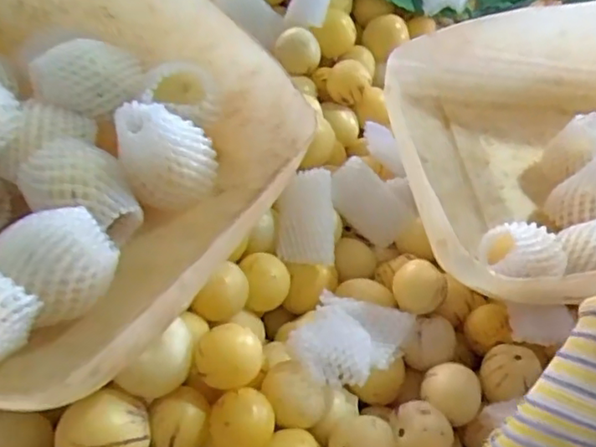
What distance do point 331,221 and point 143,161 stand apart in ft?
0.71

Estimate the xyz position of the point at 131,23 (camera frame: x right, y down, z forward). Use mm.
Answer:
(-142, -171, 543)

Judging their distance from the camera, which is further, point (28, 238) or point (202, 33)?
point (202, 33)

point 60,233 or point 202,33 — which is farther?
point 202,33

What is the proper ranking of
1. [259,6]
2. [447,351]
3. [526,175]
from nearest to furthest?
[447,351], [526,175], [259,6]

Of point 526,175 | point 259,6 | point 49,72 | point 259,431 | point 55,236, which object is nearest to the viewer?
point 55,236

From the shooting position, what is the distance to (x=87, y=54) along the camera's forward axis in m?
0.47

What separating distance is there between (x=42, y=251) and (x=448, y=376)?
312 mm

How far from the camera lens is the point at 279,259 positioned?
0.54m

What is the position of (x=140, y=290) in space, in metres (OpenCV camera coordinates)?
(-0.103, 0.044, 0.414)

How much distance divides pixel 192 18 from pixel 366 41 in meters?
0.29

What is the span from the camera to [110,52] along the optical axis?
483 mm

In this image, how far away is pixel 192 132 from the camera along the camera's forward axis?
0.44 meters

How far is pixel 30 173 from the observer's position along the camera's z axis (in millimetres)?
419

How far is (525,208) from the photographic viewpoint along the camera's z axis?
1.935ft

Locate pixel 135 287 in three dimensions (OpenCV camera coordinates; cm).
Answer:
(-10.7, 4.2, 41.7)

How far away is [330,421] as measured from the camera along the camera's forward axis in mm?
463

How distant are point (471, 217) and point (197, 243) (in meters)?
0.27

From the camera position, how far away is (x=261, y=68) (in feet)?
1.63

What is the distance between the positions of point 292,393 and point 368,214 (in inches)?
8.19

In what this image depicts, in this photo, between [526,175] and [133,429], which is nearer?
[133,429]

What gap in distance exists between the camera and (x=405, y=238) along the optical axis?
0.59 metres

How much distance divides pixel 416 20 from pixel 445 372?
0.44 m
